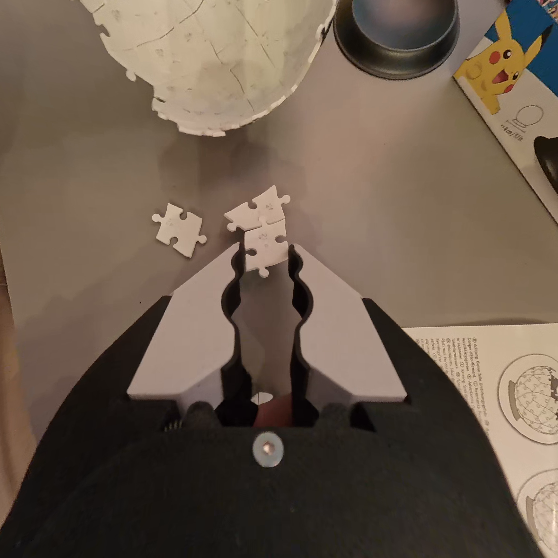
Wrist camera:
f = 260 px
- How far from the camera would you say the black ball stand @ (x=396, y=20) is?
- 178 mm
- What depth would a depth sensor at the camera report for the surface at (x=17, y=66)?
- 181 mm
- Please report the distance between the lens and the surface at (x=32, y=4).
- 186 mm
- Work out how far the surface at (x=175, y=75) is from the black ball stand @ (x=396, y=20).
- 156 mm
- How far apart are the surface at (x=533, y=112) and the instruction leaflet @ (x=509, y=397) in real space, point to point?
- 172 mm
- What's the distance to the surface at (x=550, y=465) from the camera position?
- 164 mm
- What depth does the camera see the surface at (x=257, y=182) at?
- 178 mm
- The instruction leaflet @ (x=509, y=397) closer than 100 mm to the lens? True or false?
- False
